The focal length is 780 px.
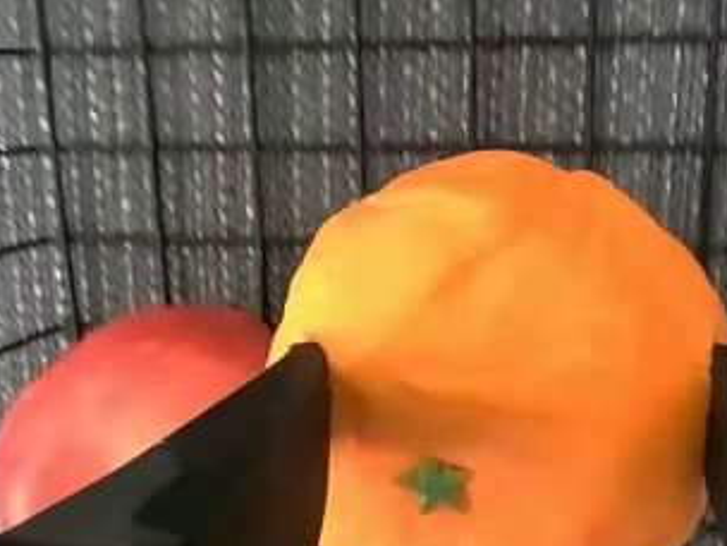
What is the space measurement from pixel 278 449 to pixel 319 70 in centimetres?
13.7

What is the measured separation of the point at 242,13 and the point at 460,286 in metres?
0.124

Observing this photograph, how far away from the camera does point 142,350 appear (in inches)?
6.95

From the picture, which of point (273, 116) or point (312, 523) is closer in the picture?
point (312, 523)

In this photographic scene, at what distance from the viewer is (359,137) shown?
0.199 meters

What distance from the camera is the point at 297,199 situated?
8.18 inches

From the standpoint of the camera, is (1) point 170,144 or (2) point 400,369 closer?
(2) point 400,369

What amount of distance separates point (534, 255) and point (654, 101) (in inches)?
3.86

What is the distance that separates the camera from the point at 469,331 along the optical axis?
0.102 metres

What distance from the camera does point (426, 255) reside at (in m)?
0.106

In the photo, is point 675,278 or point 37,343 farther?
point 37,343

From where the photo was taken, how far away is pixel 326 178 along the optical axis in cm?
20.4

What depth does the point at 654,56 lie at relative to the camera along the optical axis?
0.581 ft

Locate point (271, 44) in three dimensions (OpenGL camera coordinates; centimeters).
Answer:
(-2.3, 5.8, -19.9)

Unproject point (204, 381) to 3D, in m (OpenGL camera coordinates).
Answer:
(-0.033, -0.023, -0.170)

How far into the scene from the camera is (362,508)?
0.377 ft

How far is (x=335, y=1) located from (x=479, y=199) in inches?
4.08
